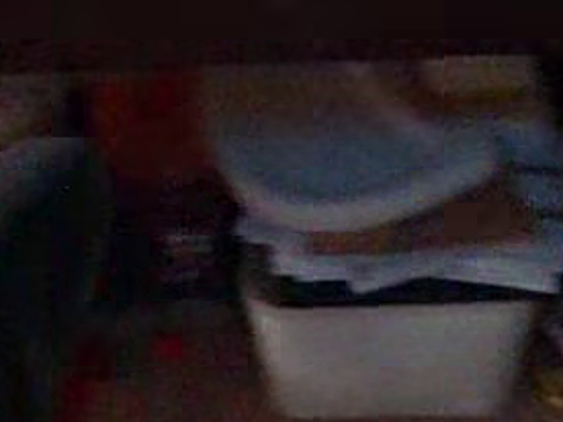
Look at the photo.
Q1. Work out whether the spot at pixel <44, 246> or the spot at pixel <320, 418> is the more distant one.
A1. spot at pixel <320, 418>

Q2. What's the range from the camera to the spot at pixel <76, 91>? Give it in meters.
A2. 0.931

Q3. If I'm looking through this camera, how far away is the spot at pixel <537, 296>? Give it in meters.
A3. 0.876

